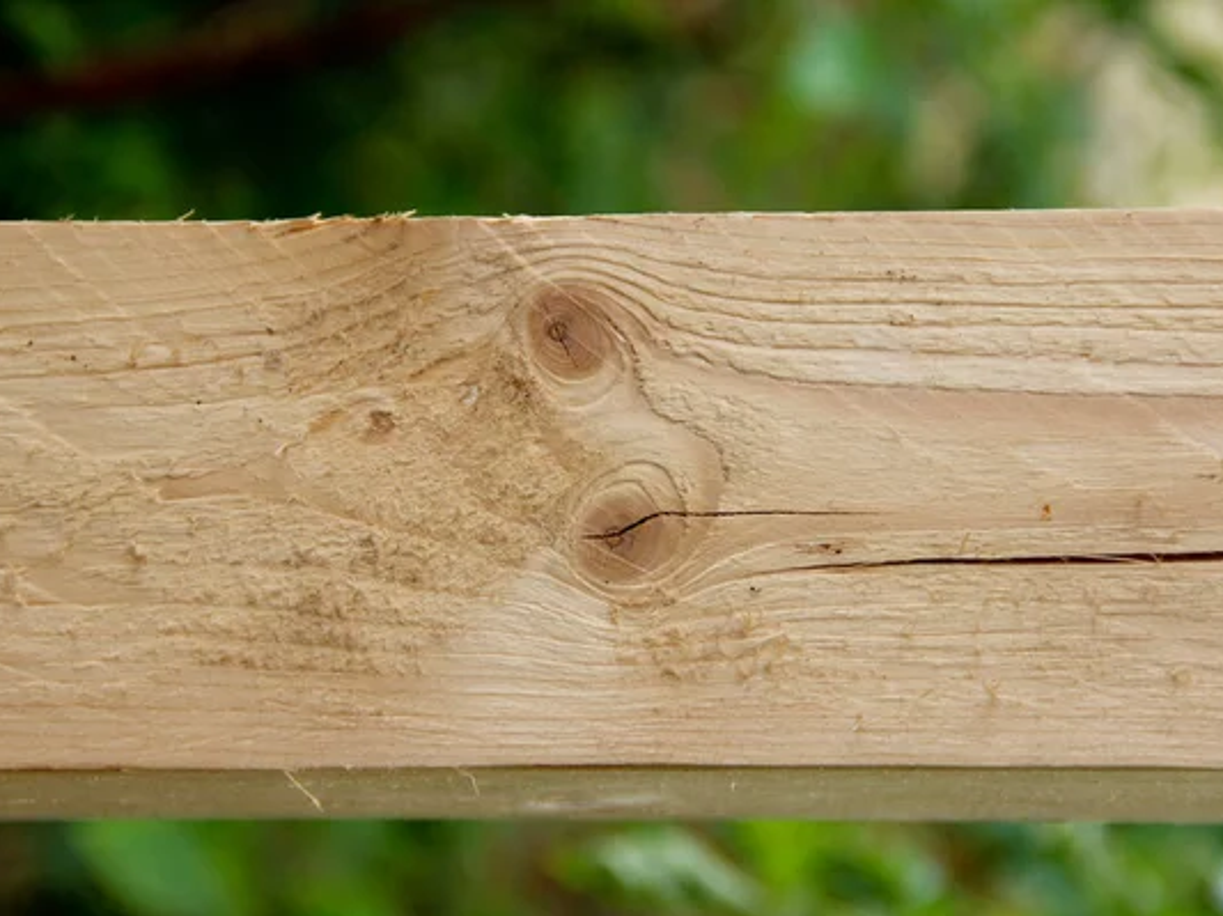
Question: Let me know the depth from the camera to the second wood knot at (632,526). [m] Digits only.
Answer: 0.378

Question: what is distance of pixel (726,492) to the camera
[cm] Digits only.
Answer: 38.0

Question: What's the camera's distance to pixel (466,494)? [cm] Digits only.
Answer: 37.7

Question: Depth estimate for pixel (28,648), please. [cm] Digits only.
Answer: 38.0

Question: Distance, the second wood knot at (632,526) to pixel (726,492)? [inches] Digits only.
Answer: 0.6

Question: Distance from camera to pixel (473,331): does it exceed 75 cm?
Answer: No.

